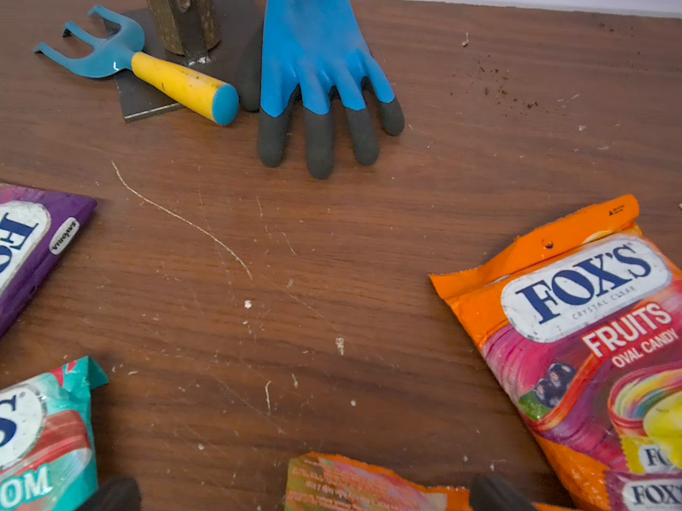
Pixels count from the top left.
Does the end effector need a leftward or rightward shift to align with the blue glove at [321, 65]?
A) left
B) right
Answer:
B
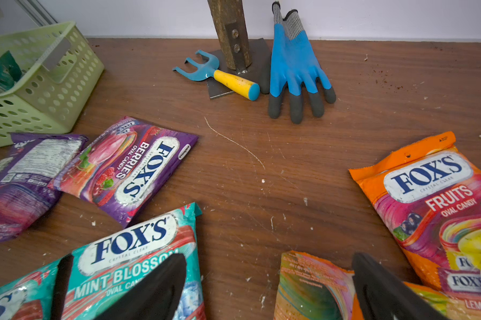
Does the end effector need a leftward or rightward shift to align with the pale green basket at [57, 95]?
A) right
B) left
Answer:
B
